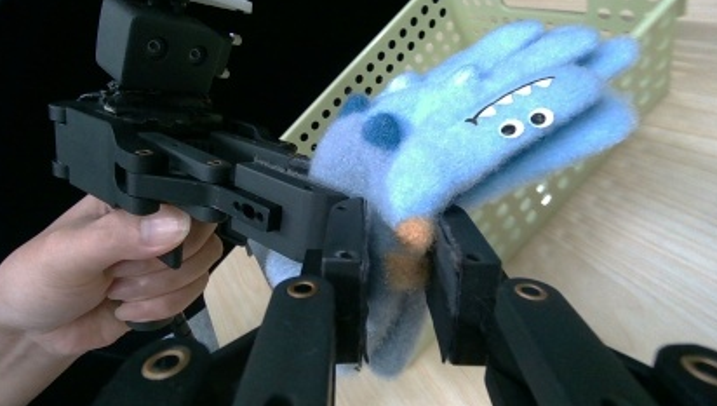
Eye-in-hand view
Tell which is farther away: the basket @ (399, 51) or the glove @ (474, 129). the basket
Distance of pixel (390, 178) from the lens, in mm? 95 mm
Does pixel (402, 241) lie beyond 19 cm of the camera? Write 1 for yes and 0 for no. 0
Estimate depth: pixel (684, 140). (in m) 0.234 m
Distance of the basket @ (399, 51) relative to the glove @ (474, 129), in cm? 29.8 cm
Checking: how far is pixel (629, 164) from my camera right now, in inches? 9.7 in
